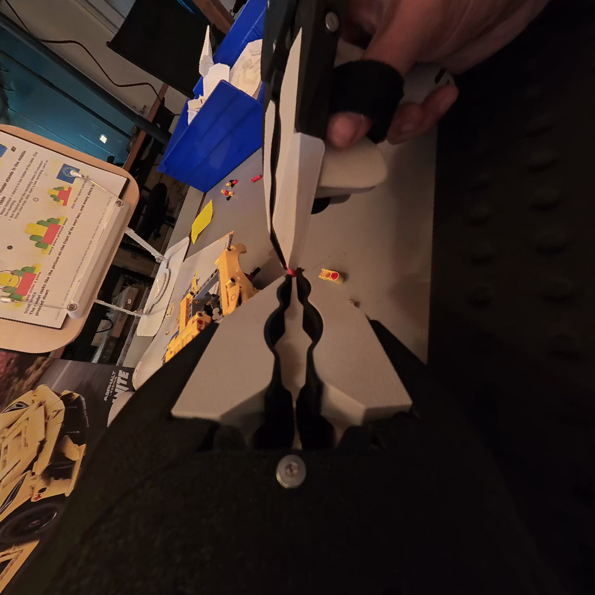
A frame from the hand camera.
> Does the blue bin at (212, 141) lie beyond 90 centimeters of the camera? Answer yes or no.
no
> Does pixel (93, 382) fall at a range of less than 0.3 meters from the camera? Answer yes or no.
no
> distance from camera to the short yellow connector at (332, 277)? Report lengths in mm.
203
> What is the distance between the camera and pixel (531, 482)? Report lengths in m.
0.086
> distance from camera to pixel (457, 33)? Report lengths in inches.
4.6
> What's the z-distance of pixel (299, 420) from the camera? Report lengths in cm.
18.9
